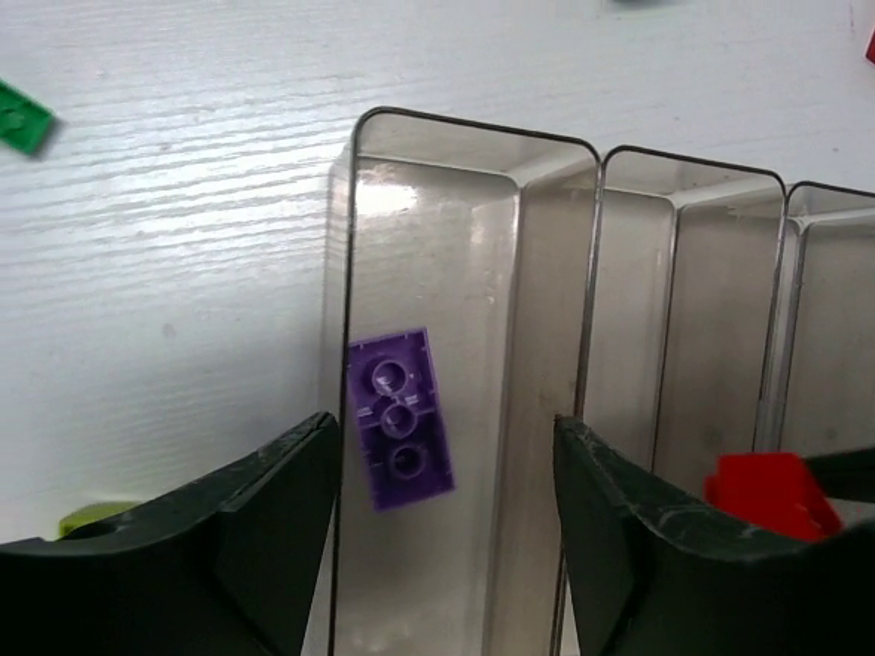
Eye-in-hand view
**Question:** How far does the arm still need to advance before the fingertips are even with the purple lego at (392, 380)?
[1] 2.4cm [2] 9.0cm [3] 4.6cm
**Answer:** [3] 4.6cm

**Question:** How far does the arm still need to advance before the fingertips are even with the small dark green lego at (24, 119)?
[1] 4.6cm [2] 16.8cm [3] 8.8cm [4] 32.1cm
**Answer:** [3] 8.8cm

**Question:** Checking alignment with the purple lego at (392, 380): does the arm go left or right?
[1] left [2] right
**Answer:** [1] left

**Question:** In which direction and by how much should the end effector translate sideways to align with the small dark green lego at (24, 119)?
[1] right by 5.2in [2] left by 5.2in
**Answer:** [2] left by 5.2in

